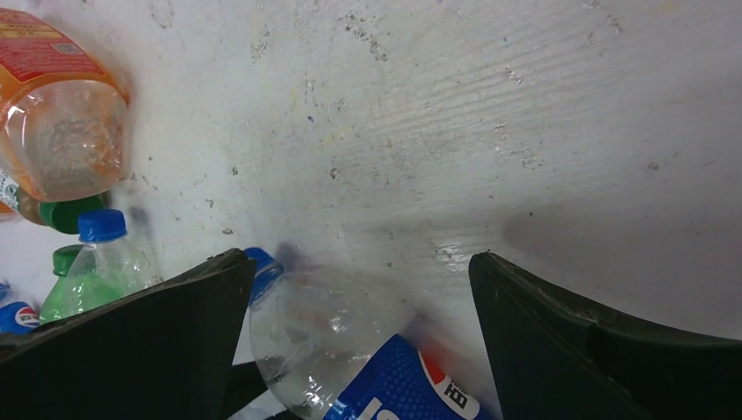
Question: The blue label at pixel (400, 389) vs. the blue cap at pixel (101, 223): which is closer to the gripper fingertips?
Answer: The blue label.

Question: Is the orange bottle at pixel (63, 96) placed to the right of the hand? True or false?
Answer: False.

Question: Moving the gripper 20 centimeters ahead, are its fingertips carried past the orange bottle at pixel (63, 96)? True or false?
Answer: True.

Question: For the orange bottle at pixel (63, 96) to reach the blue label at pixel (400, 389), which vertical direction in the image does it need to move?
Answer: Down.

